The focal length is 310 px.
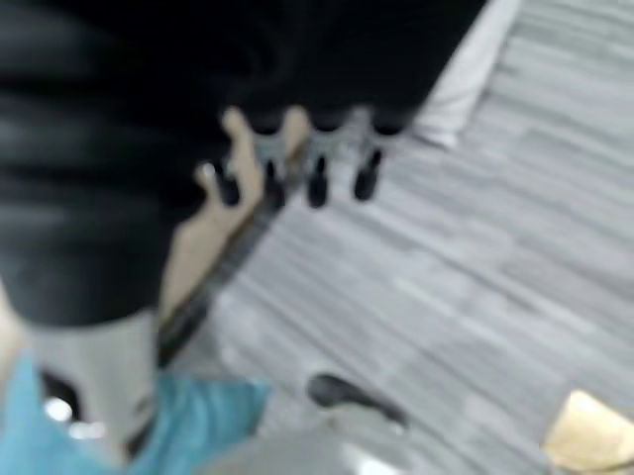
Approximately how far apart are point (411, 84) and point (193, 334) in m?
0.727

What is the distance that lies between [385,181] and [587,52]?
1.897 ft

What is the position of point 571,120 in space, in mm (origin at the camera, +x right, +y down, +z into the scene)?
(600, -296, 696)

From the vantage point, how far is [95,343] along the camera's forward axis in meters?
0.066

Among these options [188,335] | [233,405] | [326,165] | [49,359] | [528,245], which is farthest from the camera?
[188,335]

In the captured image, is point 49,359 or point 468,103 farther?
point 468,103

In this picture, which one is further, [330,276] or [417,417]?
[330,276]

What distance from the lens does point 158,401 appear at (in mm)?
476

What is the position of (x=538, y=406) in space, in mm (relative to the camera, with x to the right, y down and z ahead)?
(400, 261, 531)

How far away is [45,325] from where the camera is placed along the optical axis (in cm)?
6.2

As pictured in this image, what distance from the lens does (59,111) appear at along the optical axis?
0.158 ft

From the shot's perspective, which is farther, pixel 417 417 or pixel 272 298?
pixel 272 298

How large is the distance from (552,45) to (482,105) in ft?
0.797

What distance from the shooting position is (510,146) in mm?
708

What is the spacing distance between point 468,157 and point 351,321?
46.1cm

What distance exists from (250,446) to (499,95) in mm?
898

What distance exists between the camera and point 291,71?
0.235 ft

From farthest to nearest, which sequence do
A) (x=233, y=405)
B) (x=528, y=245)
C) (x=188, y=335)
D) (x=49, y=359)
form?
(x=188, y=335) > (x=528, y=245) > (x=233, y=405) > (x=49, y=359)

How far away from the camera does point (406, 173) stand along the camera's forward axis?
0.739 metres

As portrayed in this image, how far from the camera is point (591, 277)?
0.585 meters

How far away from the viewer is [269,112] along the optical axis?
97mm

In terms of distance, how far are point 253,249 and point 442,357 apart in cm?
46.1

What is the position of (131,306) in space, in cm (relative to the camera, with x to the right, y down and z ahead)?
(-3.7, 1.2, 6.8)
